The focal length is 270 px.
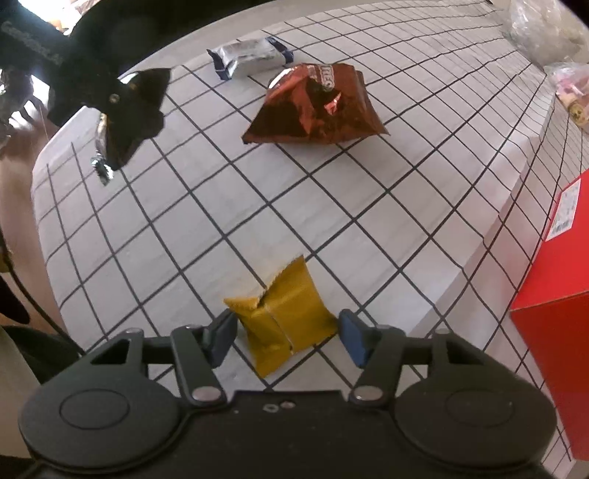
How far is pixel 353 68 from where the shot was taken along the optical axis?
0.551 ft

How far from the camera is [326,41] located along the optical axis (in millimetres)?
229

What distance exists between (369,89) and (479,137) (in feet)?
0.385

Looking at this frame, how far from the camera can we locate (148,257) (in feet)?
0.581

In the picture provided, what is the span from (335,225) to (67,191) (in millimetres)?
247

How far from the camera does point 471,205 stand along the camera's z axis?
0.176 meters

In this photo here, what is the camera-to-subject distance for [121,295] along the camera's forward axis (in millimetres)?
168

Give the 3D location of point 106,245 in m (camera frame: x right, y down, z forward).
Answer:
(-0.142, -0.004, 0.179)

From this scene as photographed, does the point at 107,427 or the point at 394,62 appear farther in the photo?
the point at 394,62

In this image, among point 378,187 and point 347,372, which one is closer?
point 347,372

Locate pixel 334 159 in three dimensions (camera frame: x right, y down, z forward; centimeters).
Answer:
(3.3, -6.9, 19.9)

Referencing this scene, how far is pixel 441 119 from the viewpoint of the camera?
20.2cm

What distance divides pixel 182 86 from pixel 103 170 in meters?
0.161

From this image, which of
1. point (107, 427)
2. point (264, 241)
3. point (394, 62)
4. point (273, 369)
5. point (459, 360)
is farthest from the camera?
point (394, 62)

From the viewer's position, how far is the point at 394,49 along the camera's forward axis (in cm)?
23.5

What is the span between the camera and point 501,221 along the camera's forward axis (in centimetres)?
17.4

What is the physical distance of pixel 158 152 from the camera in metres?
0.203

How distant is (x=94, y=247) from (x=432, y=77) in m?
0.364

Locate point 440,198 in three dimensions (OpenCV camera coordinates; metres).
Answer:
(0.113, -0.040, 0.182)

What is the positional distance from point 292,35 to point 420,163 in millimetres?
197

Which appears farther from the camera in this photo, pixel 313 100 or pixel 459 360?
pixel 313 100

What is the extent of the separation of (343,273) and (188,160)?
146mm

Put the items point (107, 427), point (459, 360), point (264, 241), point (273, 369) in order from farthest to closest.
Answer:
point (264, 241) > point (273, 369) > point (459, 360) > point (107, 427)
